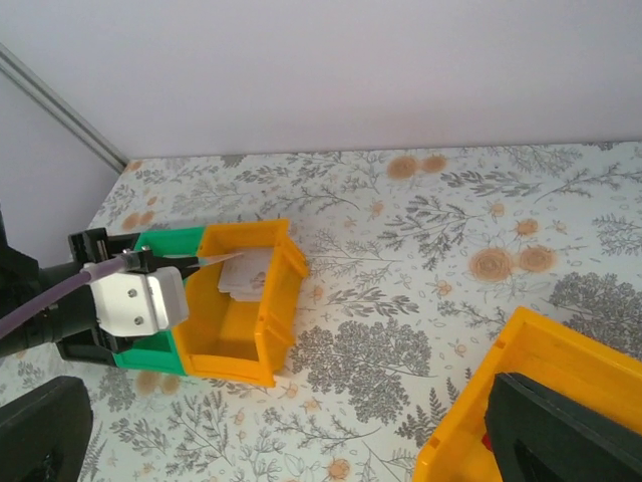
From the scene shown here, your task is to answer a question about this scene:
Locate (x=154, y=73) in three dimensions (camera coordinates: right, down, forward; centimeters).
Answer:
(-24.8, -24.9, 62.2)

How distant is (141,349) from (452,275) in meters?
0.38

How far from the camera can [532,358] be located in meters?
0.39

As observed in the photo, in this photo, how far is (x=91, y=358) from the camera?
56.9 cm

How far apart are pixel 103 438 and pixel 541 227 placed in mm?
575

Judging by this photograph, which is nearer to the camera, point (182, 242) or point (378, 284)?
point (378, 284)

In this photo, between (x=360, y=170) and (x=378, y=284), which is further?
(x=360, y=170)

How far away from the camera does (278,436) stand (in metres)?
0.44

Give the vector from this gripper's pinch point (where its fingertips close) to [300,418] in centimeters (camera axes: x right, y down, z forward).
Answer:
(-1.6, 15.0, 35.1)

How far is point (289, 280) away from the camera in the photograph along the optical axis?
499mm

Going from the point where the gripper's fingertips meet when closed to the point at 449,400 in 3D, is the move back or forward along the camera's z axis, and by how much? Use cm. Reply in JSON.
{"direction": "forward", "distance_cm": 30.7}

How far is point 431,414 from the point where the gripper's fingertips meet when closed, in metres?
0.35

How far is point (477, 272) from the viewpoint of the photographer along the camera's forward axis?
1.497 feet

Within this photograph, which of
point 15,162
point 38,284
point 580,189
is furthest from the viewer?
point 15,162

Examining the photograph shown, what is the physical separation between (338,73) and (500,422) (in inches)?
19.01

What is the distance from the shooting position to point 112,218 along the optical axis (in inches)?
31.27

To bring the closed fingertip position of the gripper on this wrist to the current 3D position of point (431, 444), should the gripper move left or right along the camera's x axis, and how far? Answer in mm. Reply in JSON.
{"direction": "right", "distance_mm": 86}

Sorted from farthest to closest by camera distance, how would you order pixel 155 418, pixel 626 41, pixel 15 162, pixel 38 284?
pixel 15 162 > pixel 155 418 > pixel 626 41 > pixel 38 284

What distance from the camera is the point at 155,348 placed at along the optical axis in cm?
57.1

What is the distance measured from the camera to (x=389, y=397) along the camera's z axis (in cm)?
42.3

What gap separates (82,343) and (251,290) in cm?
27.7

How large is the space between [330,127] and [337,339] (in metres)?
0.30

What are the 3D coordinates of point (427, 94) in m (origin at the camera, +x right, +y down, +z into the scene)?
(0.121, -0.167, 0.504)

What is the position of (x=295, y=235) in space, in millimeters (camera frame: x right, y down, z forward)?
(-36, -7, 584)

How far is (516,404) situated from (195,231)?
0.51 metres

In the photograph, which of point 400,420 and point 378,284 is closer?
point 400,420

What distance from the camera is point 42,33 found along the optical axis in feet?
2.03
